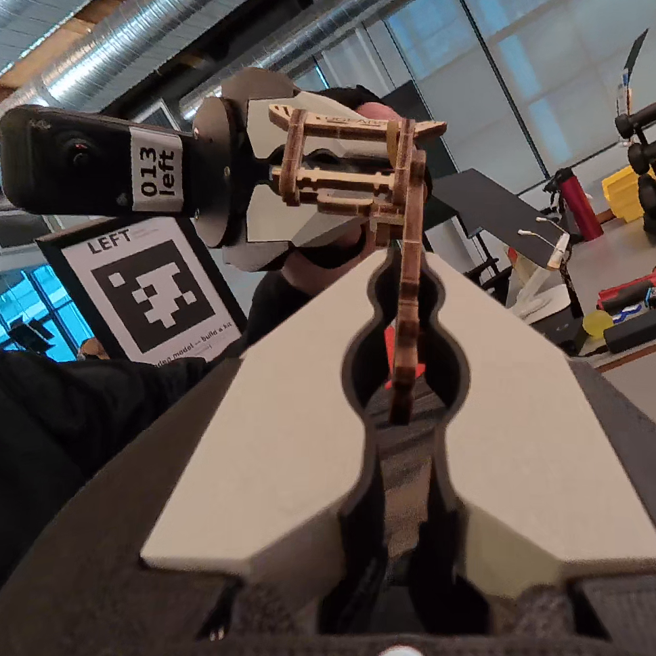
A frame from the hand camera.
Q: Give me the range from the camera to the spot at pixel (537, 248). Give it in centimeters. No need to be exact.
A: 103 centimeters.
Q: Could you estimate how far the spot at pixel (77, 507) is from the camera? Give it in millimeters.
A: 76 millimeters.
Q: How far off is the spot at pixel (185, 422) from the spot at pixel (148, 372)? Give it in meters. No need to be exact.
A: 0.46 meters.
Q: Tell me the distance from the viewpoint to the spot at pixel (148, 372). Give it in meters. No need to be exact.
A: 0.53 meters.
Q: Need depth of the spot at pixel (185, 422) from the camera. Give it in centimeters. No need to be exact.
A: 9 centimeters.
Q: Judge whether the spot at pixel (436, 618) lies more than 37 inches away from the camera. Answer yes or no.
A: No.
